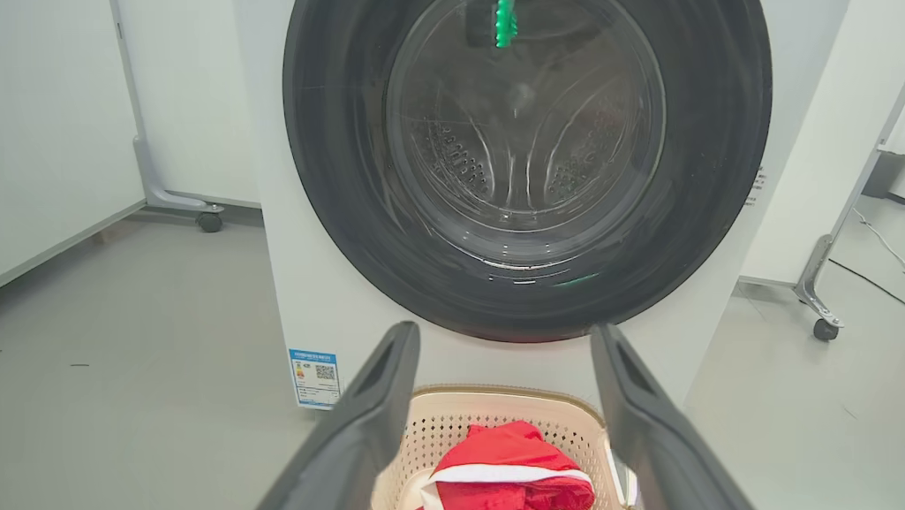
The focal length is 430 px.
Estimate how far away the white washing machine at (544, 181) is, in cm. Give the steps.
Actual span ≈ 57.3 cm
Edges: (259, 181), (776, 181)
Span in pixels = 776 − 259 = 517 px
Distance = focal length × actual span / span in pixels = 430 × 57.3 / 517 = 47.7 cm
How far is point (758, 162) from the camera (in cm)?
41.4
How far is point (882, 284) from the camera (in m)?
1.436
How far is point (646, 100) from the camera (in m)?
0.443
